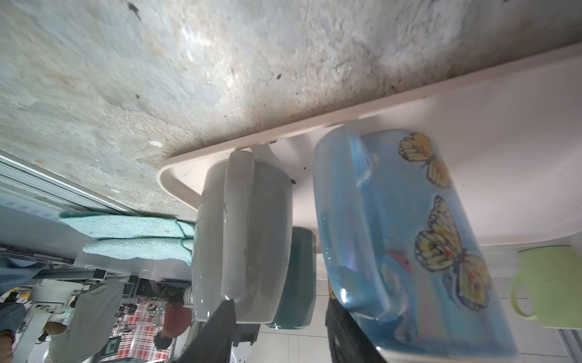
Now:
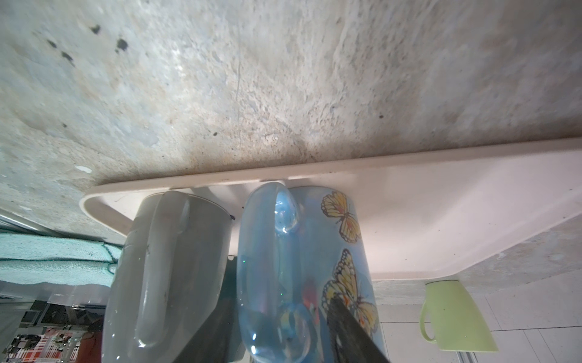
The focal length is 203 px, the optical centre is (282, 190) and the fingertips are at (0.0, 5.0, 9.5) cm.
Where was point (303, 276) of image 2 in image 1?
[384, 232]
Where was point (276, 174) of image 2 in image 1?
[347, 115]
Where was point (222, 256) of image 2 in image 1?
[288, 223]
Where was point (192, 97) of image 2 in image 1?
[255, 29]
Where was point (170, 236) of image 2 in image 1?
[242, 198]
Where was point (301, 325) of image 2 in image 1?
[393, 280]
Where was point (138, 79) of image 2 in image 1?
[199, 19]
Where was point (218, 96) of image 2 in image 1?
[284, 20]
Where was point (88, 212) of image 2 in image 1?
[163, 186]
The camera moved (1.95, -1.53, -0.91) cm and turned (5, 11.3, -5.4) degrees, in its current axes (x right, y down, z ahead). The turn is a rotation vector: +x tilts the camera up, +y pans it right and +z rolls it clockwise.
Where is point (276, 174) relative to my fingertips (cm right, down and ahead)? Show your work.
Same point in image 1: (347, 115)
Lens distortion: small
With the camera's turn undone = (347, 115) rotated by (-5, -11.3, 5.4) degrees = (309, 141)
Parallax in x = 309 - 276 = 33 px
Pixels from centre = 309 - 282 = 27 px
Depth = (focal length * move right - pixels from centre * move ahead) / parallax = (203 * 1.95 - 27 * (-0.91)) / 33 = (395.85 - (-24.57)) / 33 = 420.42 / 33 = 12.7 cm
Right of the camera = (x - centre x) * depth / focal length = (276 - 282) * 12.7 / 203 = -0.4 cm
Down from the camera = (y - centre y) * depth / focal length = (174 - 190) * 12.7 / 203 = -1.0 cm
From the fingertips = (right, down, depth) - fingertips = (-0.4, -1.0, 12.7) - (0.0, 5.0, 9.5) = (-0.4, -6.0, 3.2) cm
Is that point where the fingertips would close? no
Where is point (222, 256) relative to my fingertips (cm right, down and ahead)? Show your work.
Same point in image 1: (288, 223)
Lens distortion: small
With the camera's turn undone = (288, 223) rotated by (-5, -11.3, 5.4) degrees = (243, 241)
Parallax in x = 243 - 222 = 21 px
Pixels from centre = 243 - 282 = -39 px
Depth = (focal length * move right - pixels from centre * move ahead) / parallax = (203 * 1.95 - (-39) * (-0.91)) / 21 = (395.85 - 35.49) / 21 = 360.36 / 21 = 17.2 cm
Right of the camera: about -5.0 cm
Down from the camera: about 5.2 cm
From the fingertips = (right, down, depth) - fingertips = (-5.0, 5.2, 17.2) - (0.0, 5.0, 9.5) = (-5.0, 0.2, 7.7) cm
Is that point where the fingertips would close? no
